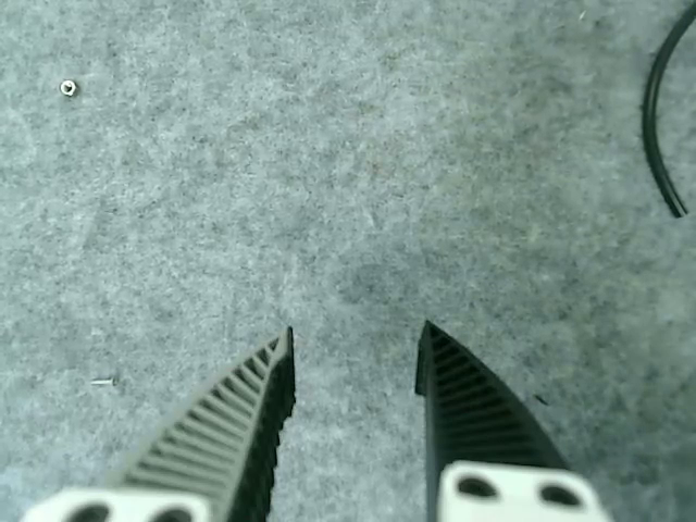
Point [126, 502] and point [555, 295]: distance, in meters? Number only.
0.133
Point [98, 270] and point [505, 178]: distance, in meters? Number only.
0.143
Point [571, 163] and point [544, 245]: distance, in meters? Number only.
0.028
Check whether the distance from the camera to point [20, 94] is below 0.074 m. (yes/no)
no
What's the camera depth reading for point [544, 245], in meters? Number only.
0.158
